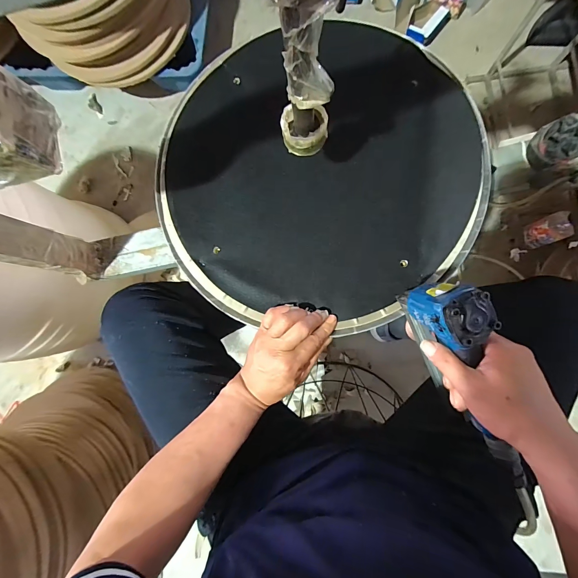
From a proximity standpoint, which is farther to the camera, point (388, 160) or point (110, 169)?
point (110, 169)

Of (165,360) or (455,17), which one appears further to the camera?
(455,17)

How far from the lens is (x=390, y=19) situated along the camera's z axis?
100.3 cm

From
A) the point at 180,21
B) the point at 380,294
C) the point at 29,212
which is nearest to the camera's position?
the point at 380,294

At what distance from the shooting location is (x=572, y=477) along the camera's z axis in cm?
25.1

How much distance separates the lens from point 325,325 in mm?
413

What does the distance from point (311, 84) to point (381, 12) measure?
1.16 meters

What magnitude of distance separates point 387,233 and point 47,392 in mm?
1120

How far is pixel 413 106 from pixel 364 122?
0.07 meters

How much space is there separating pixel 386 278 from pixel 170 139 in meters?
0.39

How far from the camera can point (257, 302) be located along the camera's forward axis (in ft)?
1.44

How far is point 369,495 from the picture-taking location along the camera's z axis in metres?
0.32

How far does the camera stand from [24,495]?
68.1 centimetres

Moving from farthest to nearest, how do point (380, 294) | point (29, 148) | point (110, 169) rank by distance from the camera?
point (110, 169) > point (380, 294) > point (29, 148)

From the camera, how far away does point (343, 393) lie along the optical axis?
0.96 metres

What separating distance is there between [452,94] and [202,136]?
14.28 inches

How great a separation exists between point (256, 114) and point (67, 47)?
0.82m

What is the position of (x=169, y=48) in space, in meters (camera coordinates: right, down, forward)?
(-0.387, -0.779, 0.988)

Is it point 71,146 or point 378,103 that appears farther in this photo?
point 71,146

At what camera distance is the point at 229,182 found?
46.3 centimetres

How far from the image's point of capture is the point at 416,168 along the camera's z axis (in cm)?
43.1

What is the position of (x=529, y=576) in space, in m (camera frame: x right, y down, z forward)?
(0.247, 0.295, 0.312)

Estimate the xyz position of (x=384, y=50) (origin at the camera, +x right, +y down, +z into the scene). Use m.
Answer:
(0.143, -0.357, 0.456)
